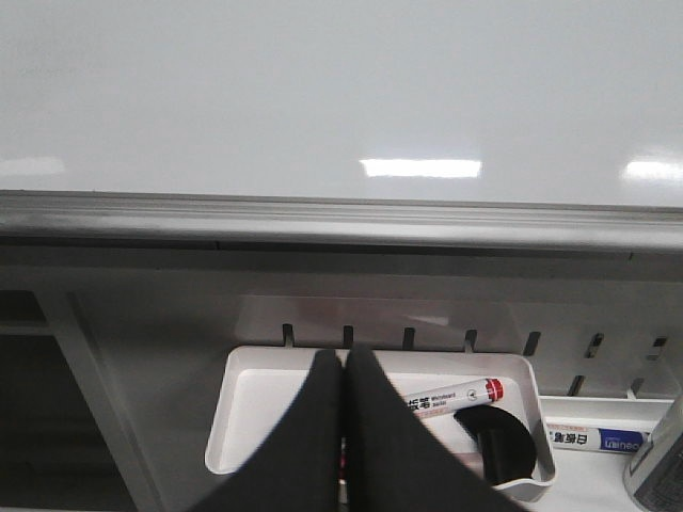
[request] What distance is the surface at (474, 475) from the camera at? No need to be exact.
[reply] The surface at (474, 475) has a depth from the camera of 7cm.
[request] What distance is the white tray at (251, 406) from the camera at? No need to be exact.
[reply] The white tray at (251, 406) has a depth from the camera of 35cm.
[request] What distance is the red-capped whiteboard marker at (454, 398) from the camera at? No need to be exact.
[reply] The red-capped whiteboard marker at (454, 398) has a depth from the camera of 35cm.
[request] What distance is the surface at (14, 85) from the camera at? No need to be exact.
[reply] The surface at (14, 85) has a depth from the camera of 24cm.
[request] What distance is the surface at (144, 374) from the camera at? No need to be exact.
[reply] The surface at (144, 374) has a depth from the camera of 38cm.
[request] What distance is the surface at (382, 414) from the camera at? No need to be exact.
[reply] The surface at (382, 414) has a depth from the camera of 8cm.
